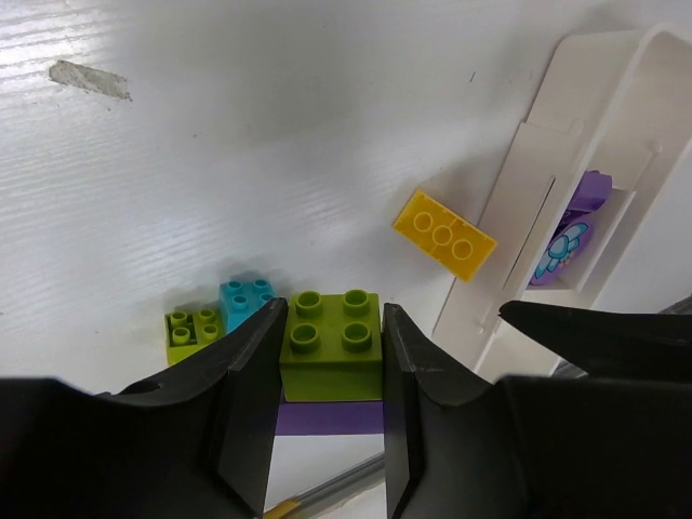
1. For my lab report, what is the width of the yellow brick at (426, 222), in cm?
3.0 centimetres
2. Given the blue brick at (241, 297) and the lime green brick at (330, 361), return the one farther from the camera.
The blue brick is the more distant one.
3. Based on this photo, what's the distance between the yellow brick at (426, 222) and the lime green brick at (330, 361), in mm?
About 171 millimetres, straight-line.
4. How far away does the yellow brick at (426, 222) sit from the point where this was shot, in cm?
The yellow brick at (426, 222) sits about 27.8 centimetres away.
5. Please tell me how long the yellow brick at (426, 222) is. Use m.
Roughly 0.063 metres at its longest.
